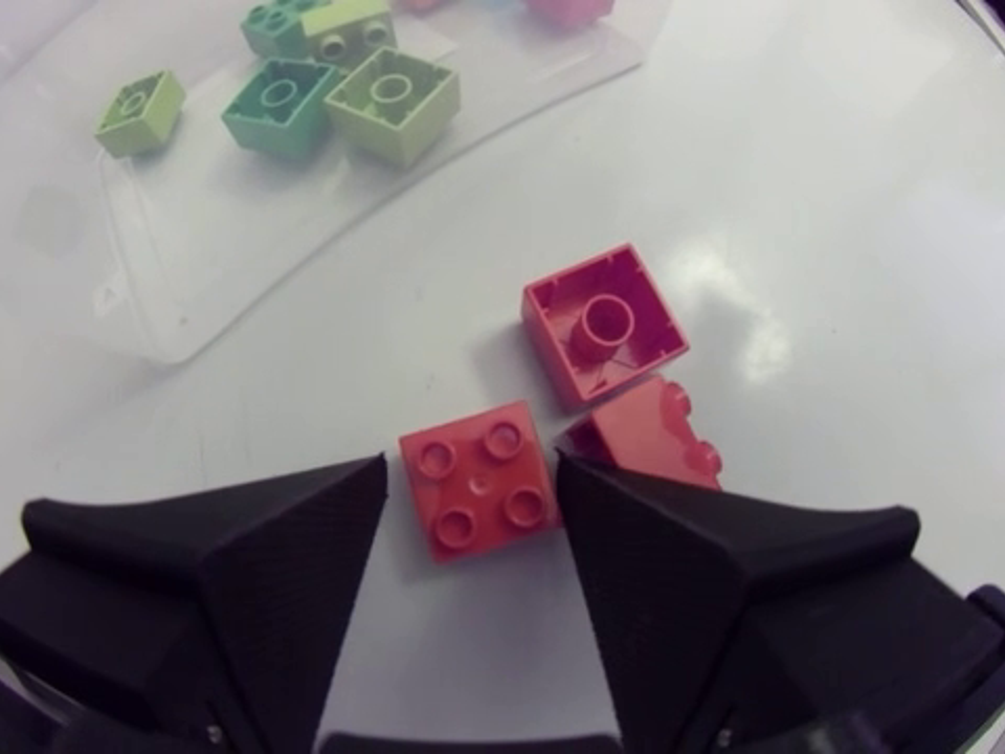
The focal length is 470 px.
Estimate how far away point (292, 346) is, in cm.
13.6
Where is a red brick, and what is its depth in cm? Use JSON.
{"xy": [474, 486], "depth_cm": 10.3}
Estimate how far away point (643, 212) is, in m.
0.144
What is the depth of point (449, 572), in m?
0.116
